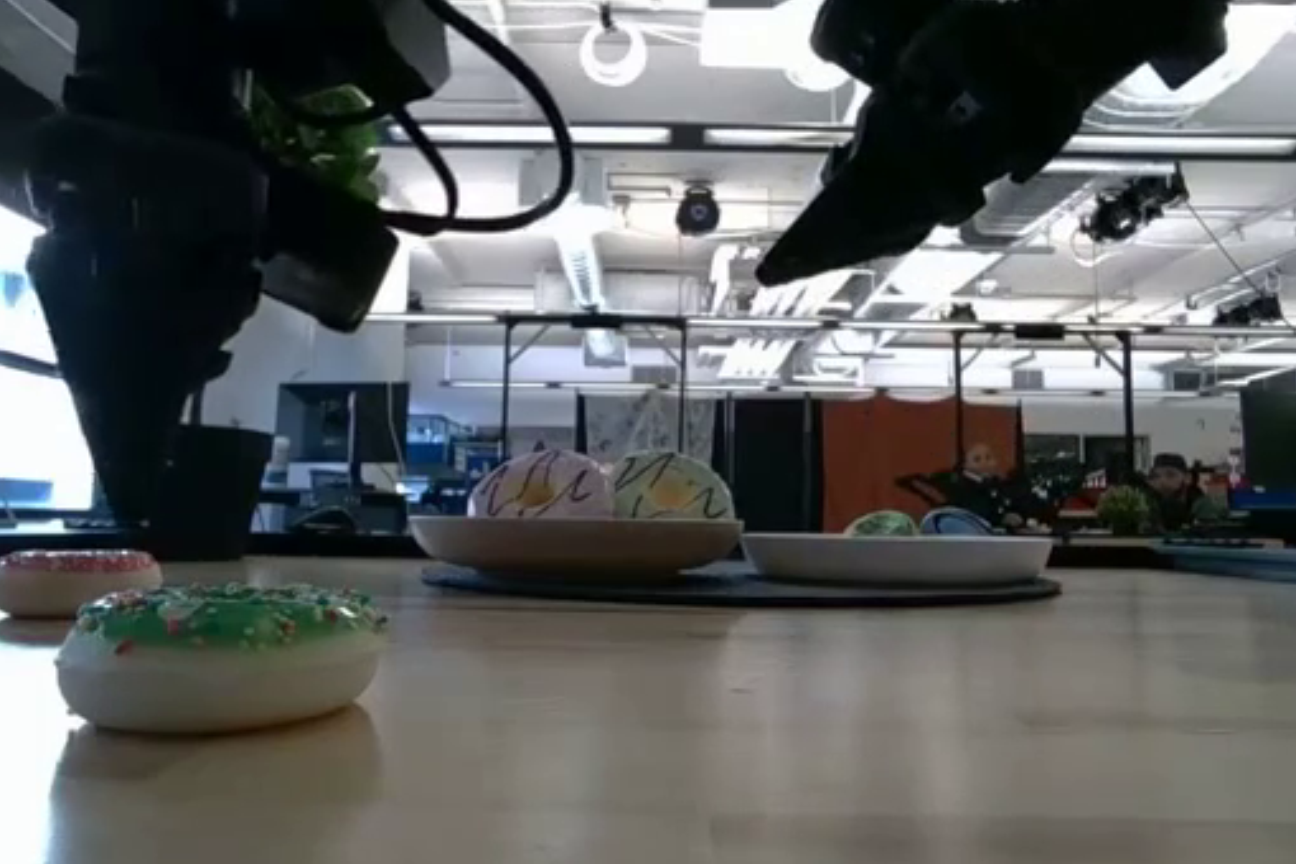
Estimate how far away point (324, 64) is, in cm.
29.5
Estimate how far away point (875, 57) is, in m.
0.368
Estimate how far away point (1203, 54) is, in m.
0.354
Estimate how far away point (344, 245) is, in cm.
31.2
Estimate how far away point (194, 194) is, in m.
0.222
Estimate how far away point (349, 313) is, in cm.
34.1
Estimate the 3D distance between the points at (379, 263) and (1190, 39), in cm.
35.3
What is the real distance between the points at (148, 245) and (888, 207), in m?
0.267
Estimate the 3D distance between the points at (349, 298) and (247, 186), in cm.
9.9
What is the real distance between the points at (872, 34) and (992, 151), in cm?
8.0
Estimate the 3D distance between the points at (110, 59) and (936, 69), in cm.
30.8
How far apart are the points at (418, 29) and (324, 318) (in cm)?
12.1
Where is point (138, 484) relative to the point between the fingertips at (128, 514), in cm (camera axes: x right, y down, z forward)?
1.0, -1.1, -1.0
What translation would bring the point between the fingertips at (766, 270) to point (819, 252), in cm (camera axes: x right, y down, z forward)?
1.9, -0.2, -2.5
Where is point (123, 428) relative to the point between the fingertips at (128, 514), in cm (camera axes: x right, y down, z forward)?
0.7, -2.9, -1.3
